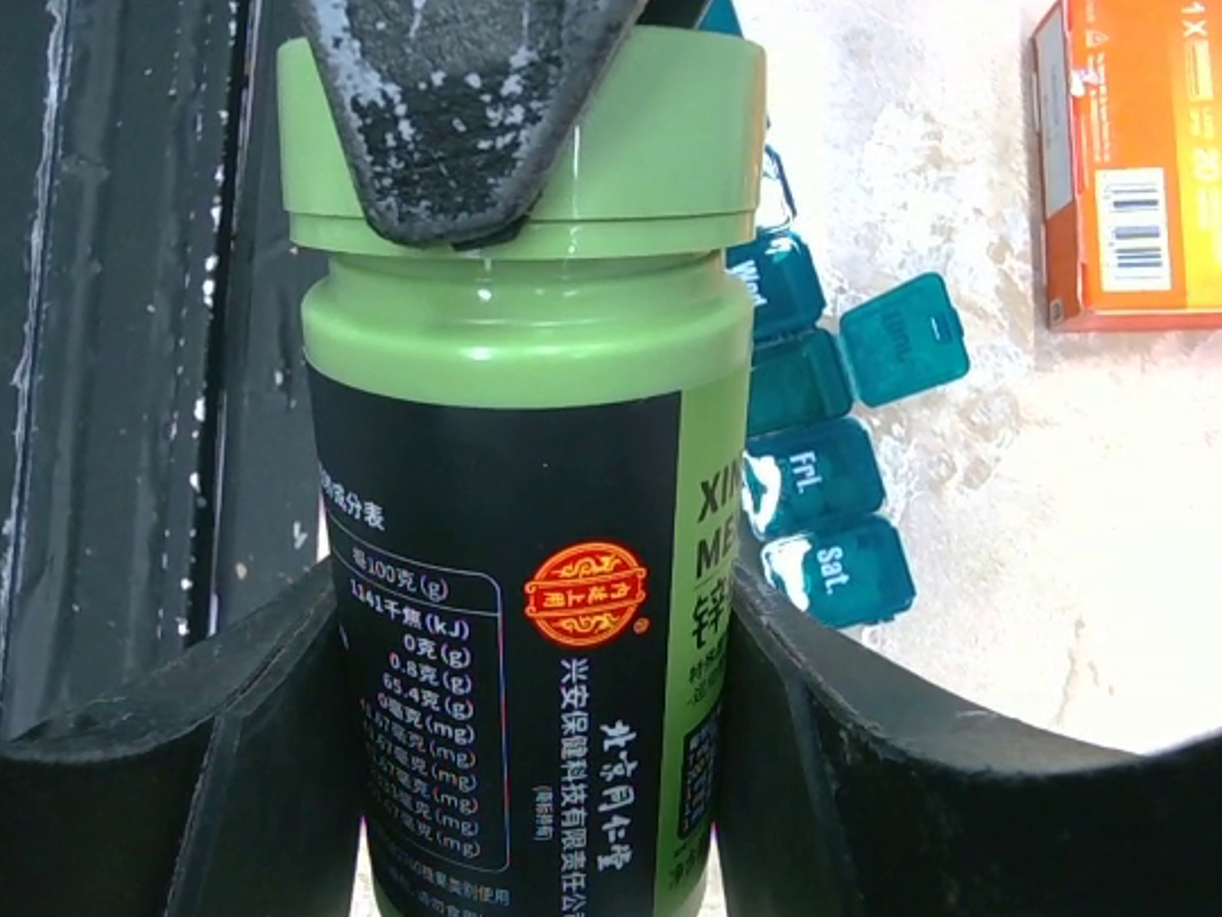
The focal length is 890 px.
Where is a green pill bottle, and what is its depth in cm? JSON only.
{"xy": [532, 395], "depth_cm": 8.1}
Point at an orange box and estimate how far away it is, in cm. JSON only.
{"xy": [1141, 64], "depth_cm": 25.4}
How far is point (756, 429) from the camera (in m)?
0.268
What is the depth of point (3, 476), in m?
0.294
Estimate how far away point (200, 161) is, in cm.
30.4
